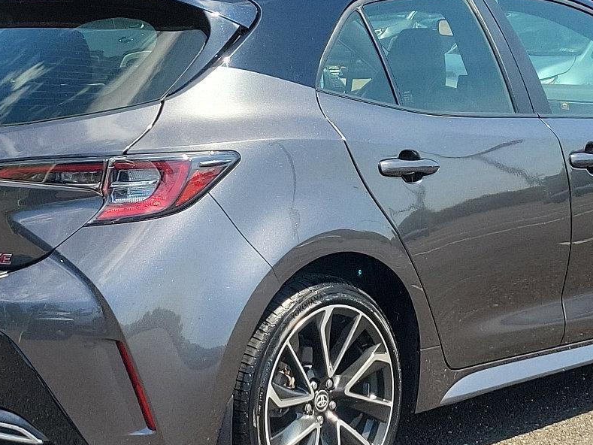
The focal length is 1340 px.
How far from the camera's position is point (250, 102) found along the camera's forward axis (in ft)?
12.5

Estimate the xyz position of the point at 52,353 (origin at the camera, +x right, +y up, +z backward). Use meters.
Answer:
(-0.63, -0.34, -3.47)

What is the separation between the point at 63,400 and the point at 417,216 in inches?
48.0

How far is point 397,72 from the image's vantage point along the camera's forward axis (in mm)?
4261

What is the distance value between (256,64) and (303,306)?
72 centimetres

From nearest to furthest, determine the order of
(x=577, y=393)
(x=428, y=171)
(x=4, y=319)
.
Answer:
(x=4, y=319) < (x=428, y=171) < (x=577, y=393)

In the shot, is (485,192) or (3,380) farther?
(485,192)

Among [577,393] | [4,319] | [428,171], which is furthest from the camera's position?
[577,393]

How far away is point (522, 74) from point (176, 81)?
1.42m

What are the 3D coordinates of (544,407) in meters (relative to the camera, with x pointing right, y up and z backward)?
(0.94, -0.70, -5.11)

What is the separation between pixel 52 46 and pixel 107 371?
3.43 feet

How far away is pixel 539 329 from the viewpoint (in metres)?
4.56

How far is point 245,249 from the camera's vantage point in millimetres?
3614

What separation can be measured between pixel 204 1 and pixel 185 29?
0.11m

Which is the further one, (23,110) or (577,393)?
(577,393)

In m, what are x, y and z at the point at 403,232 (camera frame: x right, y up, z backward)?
(0.32, -0.03, -4.02)

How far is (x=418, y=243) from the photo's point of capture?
4.07 meters

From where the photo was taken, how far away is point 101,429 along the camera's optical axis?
139 inches

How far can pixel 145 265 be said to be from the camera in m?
3.48

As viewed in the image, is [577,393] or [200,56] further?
[577,393]

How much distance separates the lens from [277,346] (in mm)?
3728

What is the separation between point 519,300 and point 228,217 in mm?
1281

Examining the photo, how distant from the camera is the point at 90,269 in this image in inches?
137
